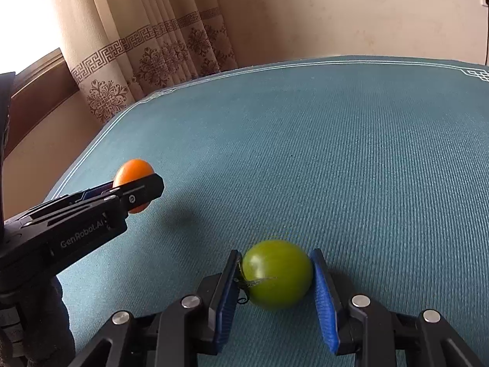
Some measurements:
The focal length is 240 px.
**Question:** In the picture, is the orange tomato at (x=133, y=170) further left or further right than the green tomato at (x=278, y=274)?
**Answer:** left

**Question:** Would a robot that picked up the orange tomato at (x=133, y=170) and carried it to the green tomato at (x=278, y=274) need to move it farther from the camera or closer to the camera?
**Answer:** closer

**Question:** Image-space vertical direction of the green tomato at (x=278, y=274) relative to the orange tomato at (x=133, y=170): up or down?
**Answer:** down

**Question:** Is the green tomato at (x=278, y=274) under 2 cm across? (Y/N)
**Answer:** N

